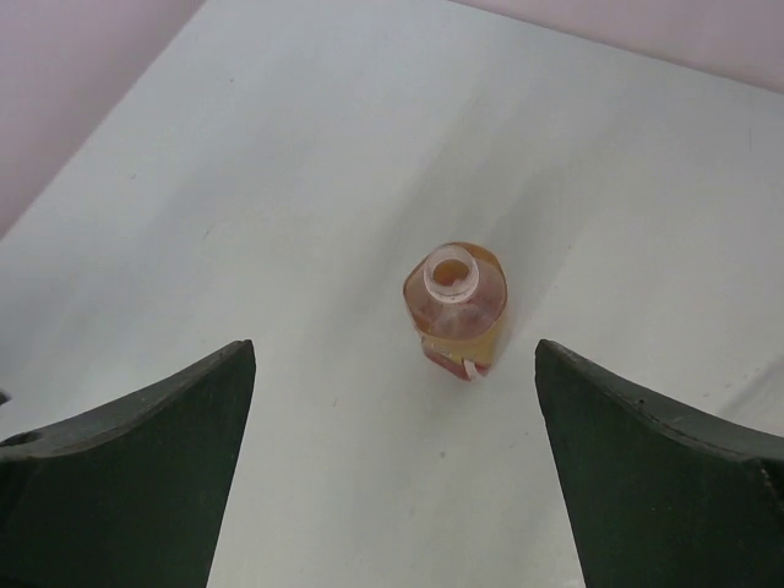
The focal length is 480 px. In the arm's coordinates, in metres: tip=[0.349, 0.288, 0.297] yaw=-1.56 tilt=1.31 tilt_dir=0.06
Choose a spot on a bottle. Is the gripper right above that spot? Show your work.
Bottle: pixel (456, 288)
Going straight down, the gripper lands at: (462, 450)
Offset right in the image ≈ 0.014 m
Offset up in the image ≈ 0.067 m
Image right, in the arm's axes = (cos(yaw), sin(yaw)) = (cos(-1.56), sin(-1.56)) = (0.011, -1.000)
Image up, in the arm's axes = (-sin(yaw), cos(yaw)) = (1.000, 0.011)
Move = offset right × image right + offset up × image up = 0.014 × (0.011, -1.000) + 0.067 × (1.000, 0.011) = (0.067, -0.013) m
Goal = tip + move = (0.349, 0.288) + (0.067, -0.013) = (0.416, 0.275) m
Distance to move = √(0.067² + (-0.013)²) = 0.068 m
Lined up (within 0.02 m)? 0.068 ≥ 0.02, so no
